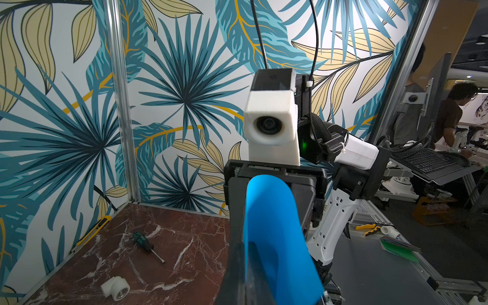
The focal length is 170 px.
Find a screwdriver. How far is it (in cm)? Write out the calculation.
Pixel: (139, 238)
Edge pixels: (133, 232), (164, 263)
Size in the image = sqrt((164 - 133)^2 + (263 - 232)^2) = 44 px
True size ≈ 16.0 cm
Distance from the camera = focal length * true size / size in the image = 170 * 16.0 / 44 = 61.8 cm
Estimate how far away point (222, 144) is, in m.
0.747
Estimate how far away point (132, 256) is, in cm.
57.4
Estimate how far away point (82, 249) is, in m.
0.572
